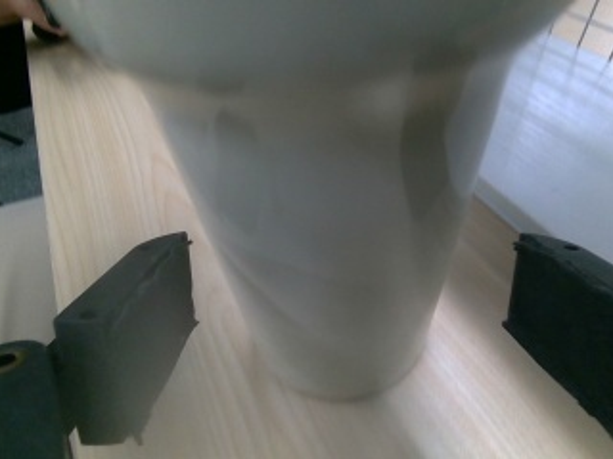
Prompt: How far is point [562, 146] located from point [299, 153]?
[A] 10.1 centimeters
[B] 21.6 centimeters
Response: B

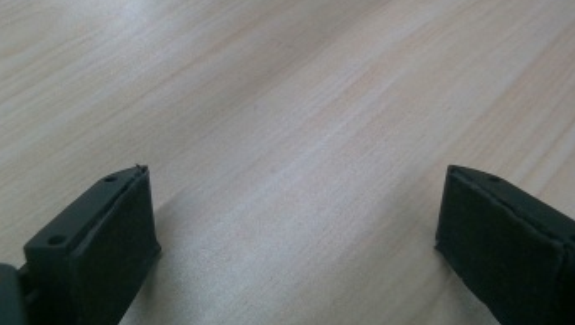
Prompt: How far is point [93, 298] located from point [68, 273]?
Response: 0.9 centimeters

